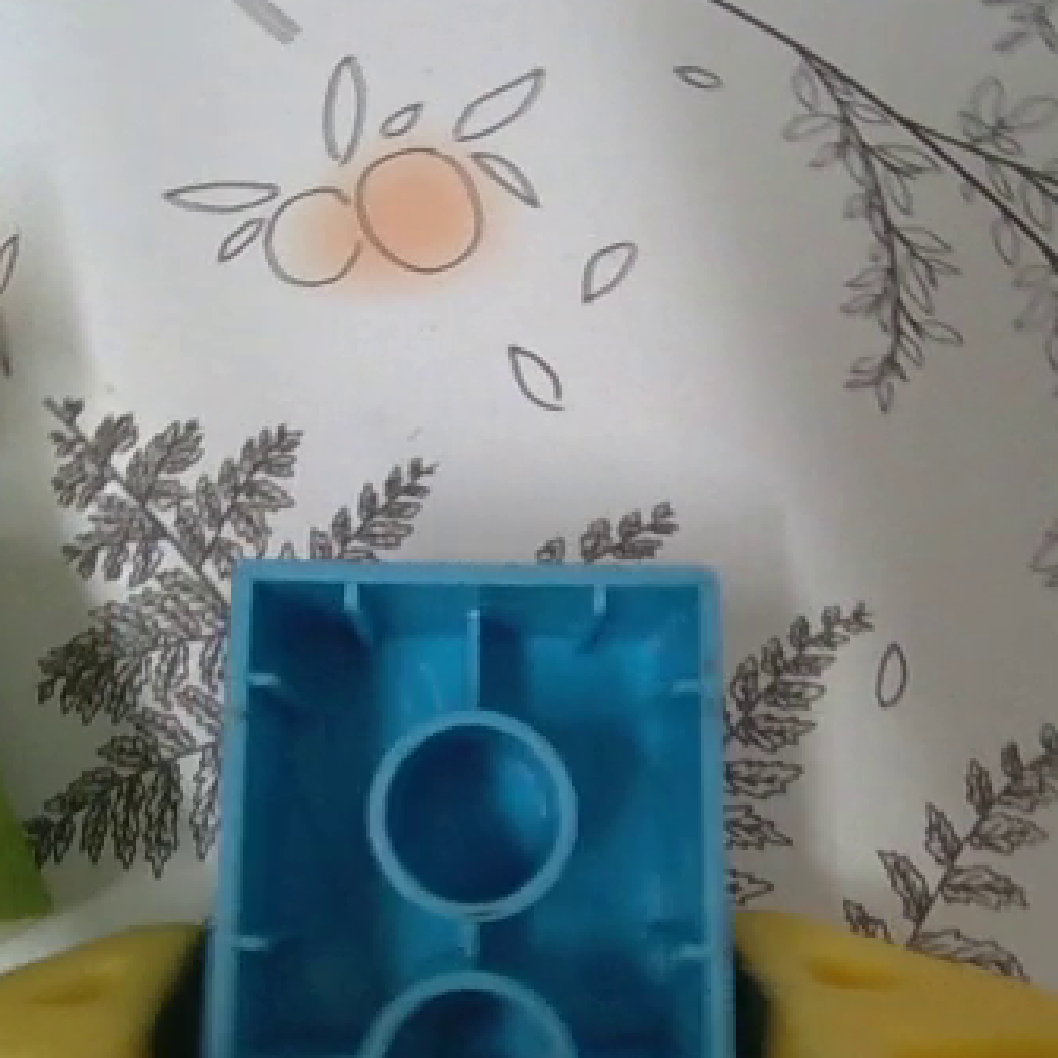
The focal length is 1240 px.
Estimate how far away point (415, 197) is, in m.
0.11
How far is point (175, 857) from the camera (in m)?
0.10
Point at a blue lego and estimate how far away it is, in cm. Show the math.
Position in the image: (472, 1031)
Edges: (219, 914), (727, 914)
Apparent span = 727 - 219 = 508 px
Physical span ≈ 3.3 cm
Depth = focal length · physical span / apparent span = 1240 · 3.3 / 508 = 8.1 cm
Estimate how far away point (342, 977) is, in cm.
8.5
